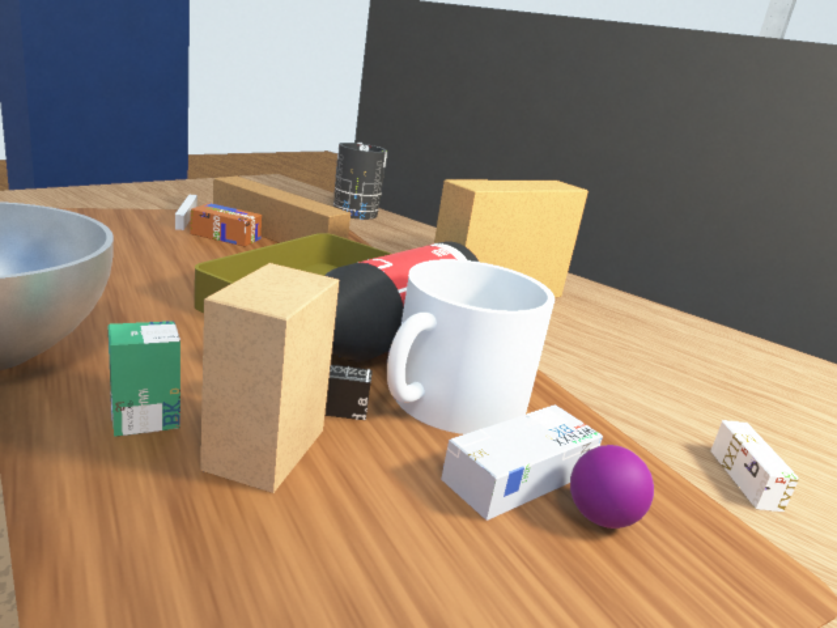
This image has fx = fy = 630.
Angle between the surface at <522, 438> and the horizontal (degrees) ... 0
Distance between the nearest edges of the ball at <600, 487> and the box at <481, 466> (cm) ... 0.7
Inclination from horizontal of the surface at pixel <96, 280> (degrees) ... 79
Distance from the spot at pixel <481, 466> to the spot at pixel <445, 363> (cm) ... 7.4
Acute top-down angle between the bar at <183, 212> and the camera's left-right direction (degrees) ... 80
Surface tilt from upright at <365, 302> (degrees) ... 36
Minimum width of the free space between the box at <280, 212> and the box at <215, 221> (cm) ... 0.8
